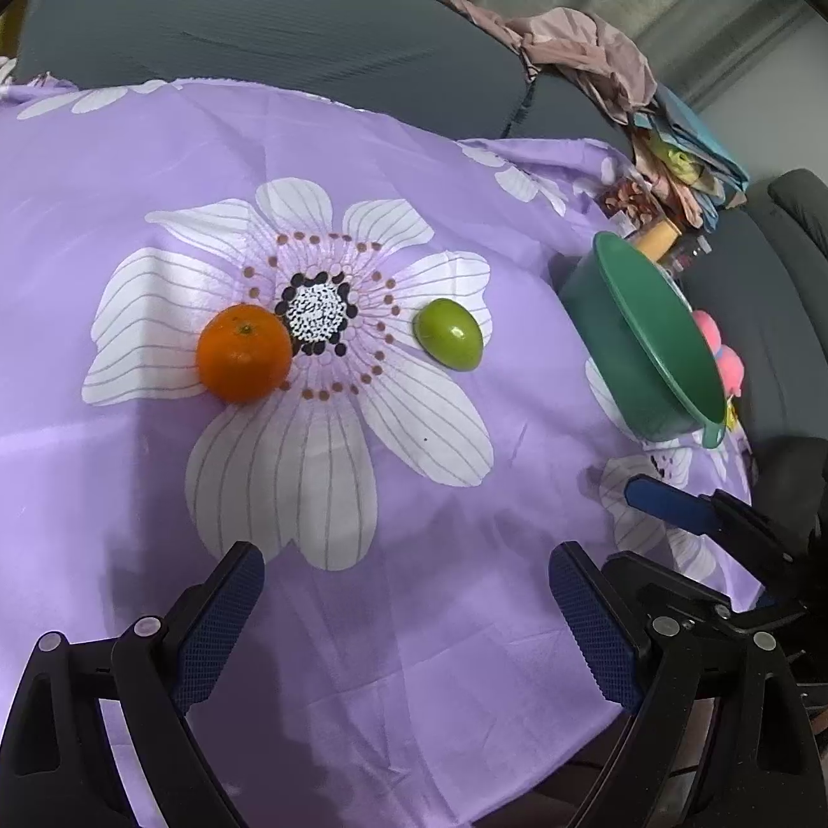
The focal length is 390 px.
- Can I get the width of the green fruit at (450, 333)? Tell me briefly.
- Approximately 4.6 cm.
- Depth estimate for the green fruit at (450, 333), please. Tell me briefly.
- Around 21.3 cm.
